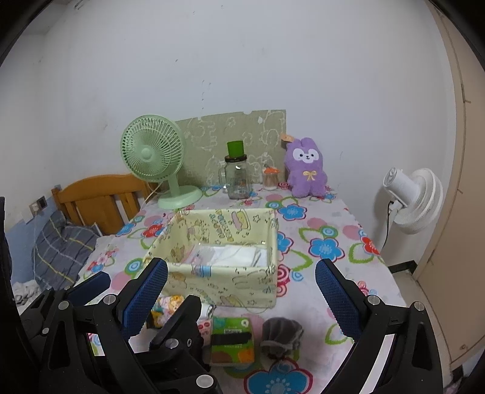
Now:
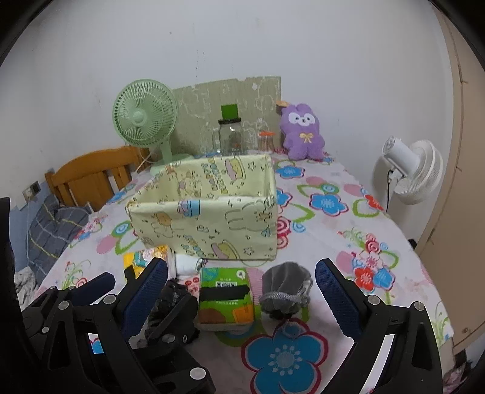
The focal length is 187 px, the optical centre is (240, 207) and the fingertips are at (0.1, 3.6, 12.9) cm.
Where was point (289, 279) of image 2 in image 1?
[283, 332]
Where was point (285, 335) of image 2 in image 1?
[279, 371]
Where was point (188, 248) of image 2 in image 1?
[200, 297]
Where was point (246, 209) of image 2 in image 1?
[251, 276]
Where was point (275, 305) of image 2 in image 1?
[271, 351]
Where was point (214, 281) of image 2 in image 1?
[223, 329]
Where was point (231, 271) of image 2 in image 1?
[237, 320]
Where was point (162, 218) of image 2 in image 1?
[177, 275]
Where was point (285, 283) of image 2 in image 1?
[280, 335]
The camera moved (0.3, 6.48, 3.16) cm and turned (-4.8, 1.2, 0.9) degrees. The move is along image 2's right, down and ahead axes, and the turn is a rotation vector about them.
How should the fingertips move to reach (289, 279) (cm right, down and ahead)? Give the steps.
Same point in image 1: (283, 332)
Lens distortion: too large to triangulate
Estimated depth ≈ 17.1 cm
Right of the camera ≈ 4.8 cm
Down from the camera ≈ 7.0 cm
Offset = (right, down, depth) - fingertips = (4.8, 7.0, 17.1) - (0.1, 3.6, 12.9) = (4.7, 3.4, 4.2) cm
Would the fingertips close on that exact spot? no
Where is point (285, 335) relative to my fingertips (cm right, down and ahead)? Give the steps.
Same point in image 1: (279, 371)
Lens distortion: too large to triangulate
Estimated depth ≈ 15.6 cm
Right of the camera ≈ 4.7 cm
Down from the camera ≈ 13.2 cm
Offset = (right, down, depth) - fingertips = (4.7, 13.2, 15.6) - (0.1, 3.6, 12.9) = (4.6, 9.6, 2.7) cm
Would the fingertips close on that exact spot? no
